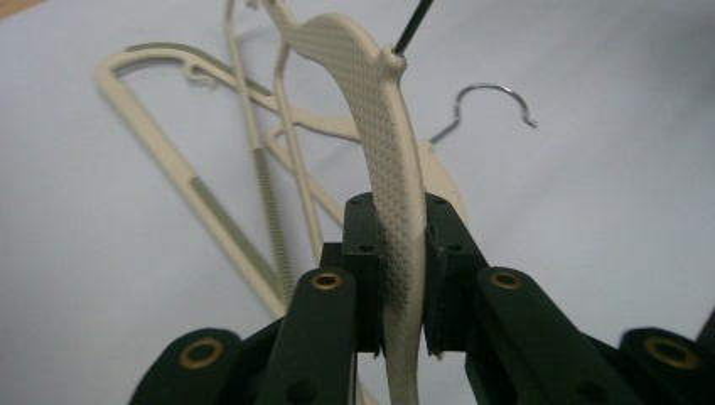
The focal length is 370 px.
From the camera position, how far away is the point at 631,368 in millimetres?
54

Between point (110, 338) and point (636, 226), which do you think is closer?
point (110, 338)

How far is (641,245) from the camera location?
0.196 metres

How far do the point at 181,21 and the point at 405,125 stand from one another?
30.5 cm

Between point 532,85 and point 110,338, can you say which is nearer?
point 110,338

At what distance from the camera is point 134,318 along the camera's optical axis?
0.596ft

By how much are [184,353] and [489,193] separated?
0.627 ft

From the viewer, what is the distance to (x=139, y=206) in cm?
21.3

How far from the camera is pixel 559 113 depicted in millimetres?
243

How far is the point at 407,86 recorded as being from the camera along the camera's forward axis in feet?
0.847

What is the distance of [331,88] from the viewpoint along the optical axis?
0.848 ft

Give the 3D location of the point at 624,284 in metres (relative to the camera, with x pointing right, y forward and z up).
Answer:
(0.136, 0.185, -0.042)

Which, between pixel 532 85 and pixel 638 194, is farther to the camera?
pixel 532 85

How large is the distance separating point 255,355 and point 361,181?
0.538 feet

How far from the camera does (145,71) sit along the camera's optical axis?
0.270m

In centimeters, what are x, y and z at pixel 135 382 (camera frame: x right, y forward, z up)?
(-10.2, 16.6, -8.2)

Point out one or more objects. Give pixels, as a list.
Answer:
- cream hanger [388,159]

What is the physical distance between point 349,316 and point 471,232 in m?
0.155
